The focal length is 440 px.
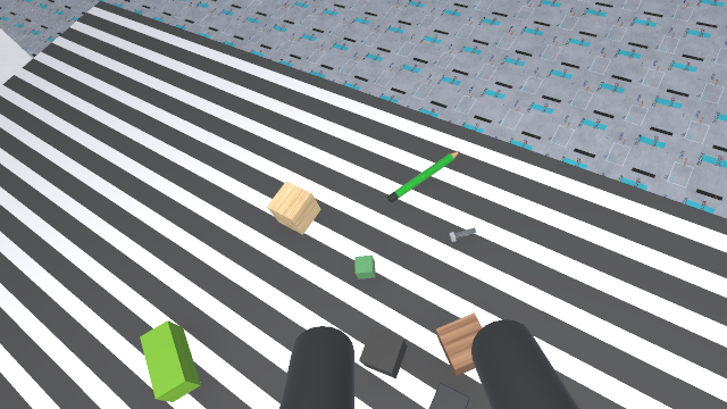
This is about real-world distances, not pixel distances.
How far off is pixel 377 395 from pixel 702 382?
262mm

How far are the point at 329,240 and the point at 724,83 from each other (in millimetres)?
1714

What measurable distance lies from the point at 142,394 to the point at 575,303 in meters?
0.423

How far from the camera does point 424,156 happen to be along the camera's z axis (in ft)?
1.660

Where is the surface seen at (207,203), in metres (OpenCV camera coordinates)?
(-0.190, -0.001, 0.533)

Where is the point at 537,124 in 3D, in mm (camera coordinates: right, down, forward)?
(629, -289, 1577)

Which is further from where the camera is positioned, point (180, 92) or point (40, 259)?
point (180, 92)

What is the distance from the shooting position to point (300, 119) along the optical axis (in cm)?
57.2

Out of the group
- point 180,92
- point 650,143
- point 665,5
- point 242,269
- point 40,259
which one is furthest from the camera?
point 665,5

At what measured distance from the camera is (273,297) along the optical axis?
0.455 meters

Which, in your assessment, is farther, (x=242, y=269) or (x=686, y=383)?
(x=242, y=269)

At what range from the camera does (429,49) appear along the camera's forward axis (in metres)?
1.869

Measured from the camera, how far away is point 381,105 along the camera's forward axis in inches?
21.94

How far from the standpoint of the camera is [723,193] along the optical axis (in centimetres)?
132.7

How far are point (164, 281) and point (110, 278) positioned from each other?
71 mm

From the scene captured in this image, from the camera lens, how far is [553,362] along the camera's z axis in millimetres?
375

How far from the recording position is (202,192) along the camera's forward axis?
0.543 metres
